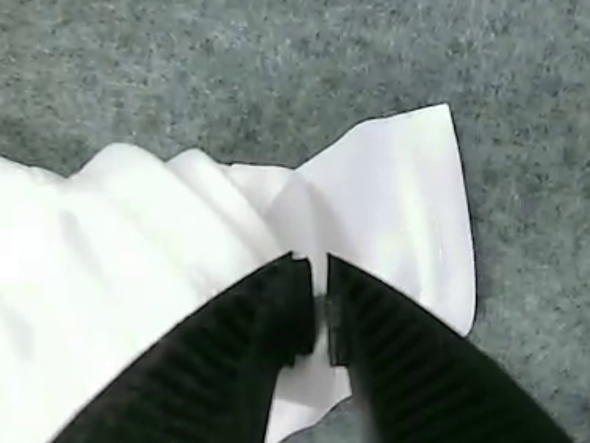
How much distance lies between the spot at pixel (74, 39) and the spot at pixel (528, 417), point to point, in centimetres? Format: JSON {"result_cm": 14.9}
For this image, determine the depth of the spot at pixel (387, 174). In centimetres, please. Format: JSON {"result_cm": 18.9}
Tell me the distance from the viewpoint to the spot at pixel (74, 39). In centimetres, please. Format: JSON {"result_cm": 18.8}
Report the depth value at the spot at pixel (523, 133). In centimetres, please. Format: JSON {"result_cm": 18.9}
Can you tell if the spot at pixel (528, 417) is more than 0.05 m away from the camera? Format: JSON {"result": true}
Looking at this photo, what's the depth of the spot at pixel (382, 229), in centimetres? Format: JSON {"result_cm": 18.5}
